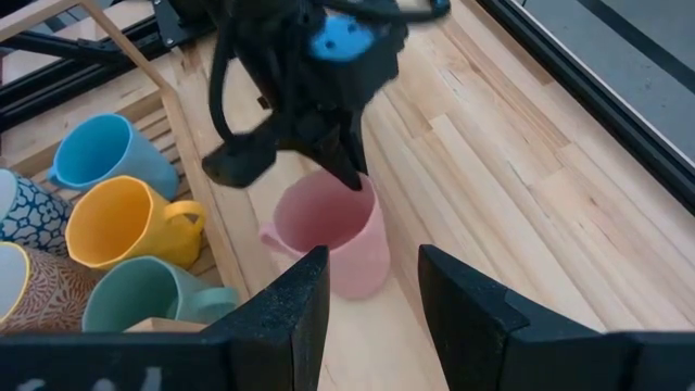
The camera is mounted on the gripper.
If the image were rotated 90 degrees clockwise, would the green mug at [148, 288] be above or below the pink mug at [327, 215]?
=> Above.
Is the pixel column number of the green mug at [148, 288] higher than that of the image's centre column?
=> No.
